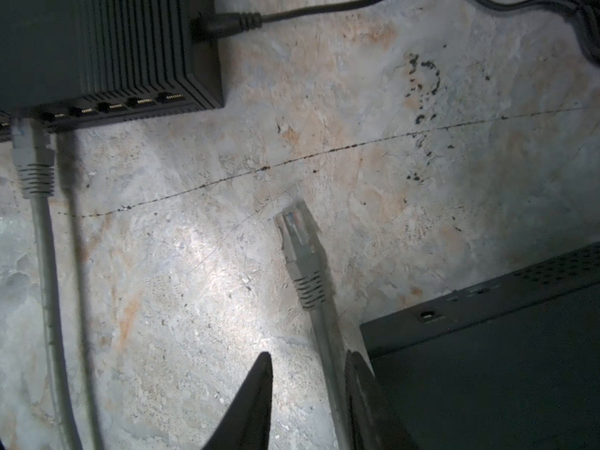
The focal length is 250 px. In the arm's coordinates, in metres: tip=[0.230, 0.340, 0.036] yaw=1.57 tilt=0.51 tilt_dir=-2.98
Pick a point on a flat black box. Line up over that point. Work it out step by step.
Flat black box: at (522, 369)
Spot straight below the gripper: (310, 333)
Gap right in the image ≈ 0.079 m
Gap up in the image ≈ -0.001 m
Image right, in the arm's axes = (cos(yaw), sin(yaw)) = (cos(1.57), sin(1.57)) = (0.001, 1.000)
Image up, in the arm's axes = (-sin(yaw), cos(yaw)) = (-1.000, 0.001)
Move = gap right × image right + gap up × image up = 0.079 × (0.001, 1.000) + (-0.001) × (-1.000, 0.001) = (0.001, 0.079) m
New position = tip + move = (0.230, 0.340) + (0.001, 0.079) = (0.231, 0.419) m
Length of the move = √(0.001² + 0.079²) = 0.079 m
Lined up already (within 0.02 m)? 0.079 ≥ 0.02, so no
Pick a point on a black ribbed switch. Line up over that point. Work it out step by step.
Black ribbed switch: at (74, 50)
Spot straight below the gripper: (310, 333)
Gap right in the image ≈ -0.097 m
Gap up in the image ≈ 0.117 m
Image right, in the arm's axes = (cos(yaw), sin(yaw)) = (cos(1.57), sin(1.57)) = (0.001, 1.000)
Image up, in the arm's axes = (-sin(yaw), cos(yaw)) = (-1.000, 0.001)
Move = gap right × image right + gap up × image up = -0.097 × (0.001, 1.000) + 0.117 × (-1.000, 0.001) = (-0.117, -0.097) m
New position = tip + move = (0.230, 0.340) + (-0.117, -0.097) = (0.113, 0.243) m
Length of the move = √((-0.117)² + (-0.097)²) = 0.152 m
Lined up already (within 0.02 m)? 0.152 ≥ 0.02, so no
